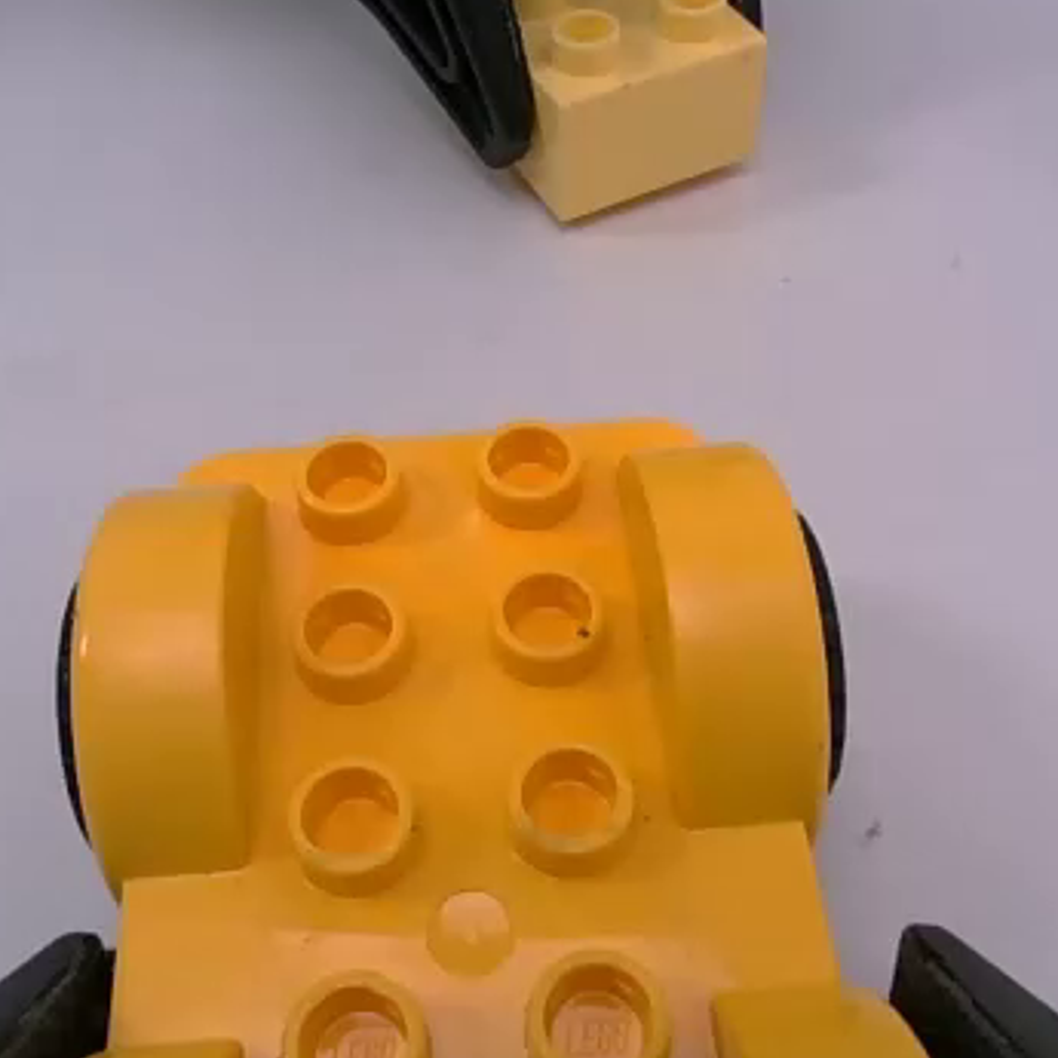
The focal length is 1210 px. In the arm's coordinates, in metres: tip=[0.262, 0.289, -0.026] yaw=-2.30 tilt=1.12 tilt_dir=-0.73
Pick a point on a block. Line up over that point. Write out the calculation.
Block: at (642, 56)
Where the gripper would land: (509, 1000)
Gap right in the picture ≈ 0.020 m
Gap up in the picture ≈ 0.122 m
Picture right, in the arm's axes = (cos(yaw), sin(yaw)) = (cos(-2.30), sin(-2.30)) = (-0.666, -0.746)
Picture up, in the arm's axes = (-sin(yaw), cos(yaw)) = (0.746, -0.666)
Move = gap right × picture right + gap up × picture up = 0.020 × (-0.666, -0.746) + 0.122 × (0.746, -0.666) = (0.078, -0.096) m
Target = tip + move = (0.262, 0.289) + (0.078, -0.096) = (0.340, 0.193) m
Distance to move = √(0.078² + (-0.096)²) = 0.124 m
Lined up already (within 0.02 m)? 0.124 ≥ 0.02, so no
